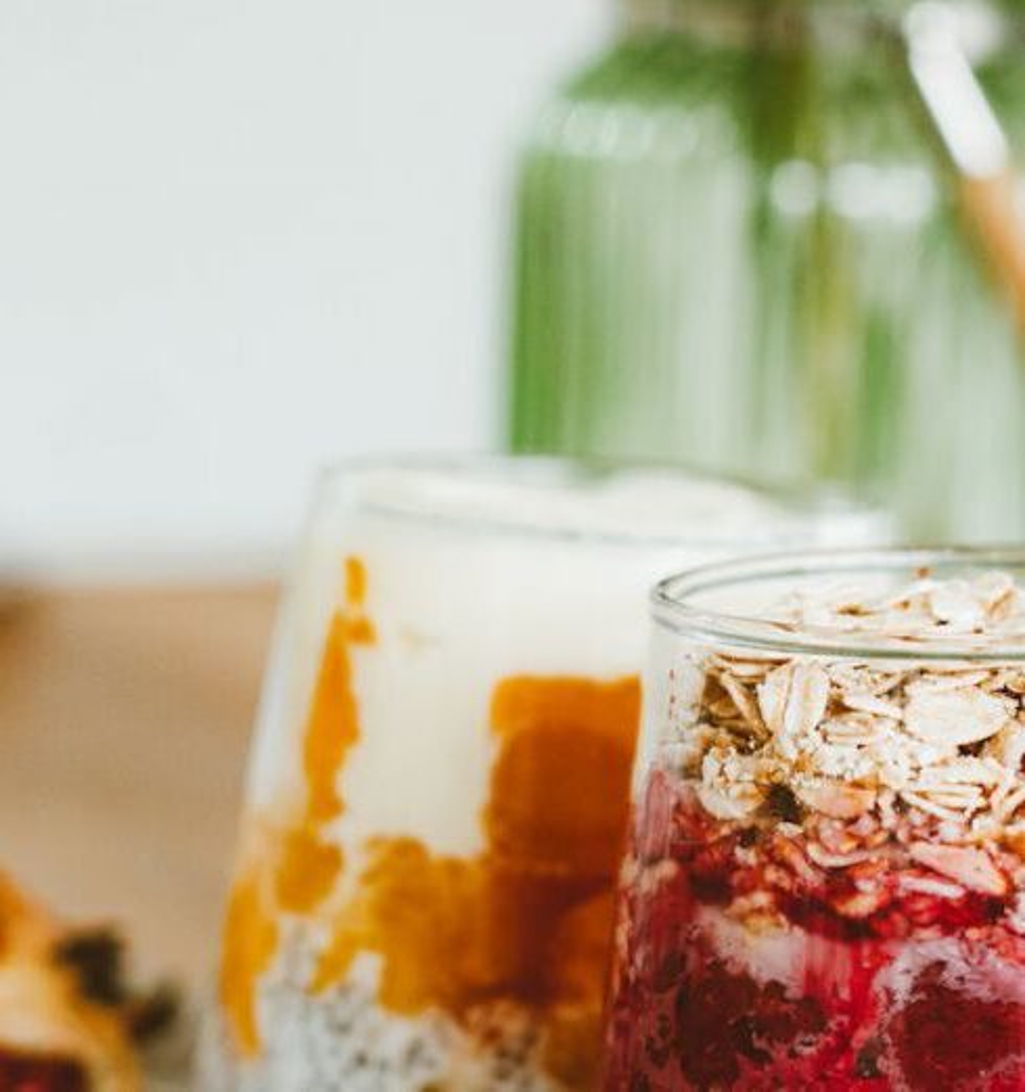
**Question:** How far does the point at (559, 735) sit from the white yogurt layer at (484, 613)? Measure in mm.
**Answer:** 16

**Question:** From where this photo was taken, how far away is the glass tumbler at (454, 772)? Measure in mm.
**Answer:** 368

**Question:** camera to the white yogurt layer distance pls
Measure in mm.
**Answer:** 369

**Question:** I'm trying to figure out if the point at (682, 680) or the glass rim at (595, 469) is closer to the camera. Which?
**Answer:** point at (682, 680)

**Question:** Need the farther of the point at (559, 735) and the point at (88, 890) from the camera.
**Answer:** point at (88, 890)

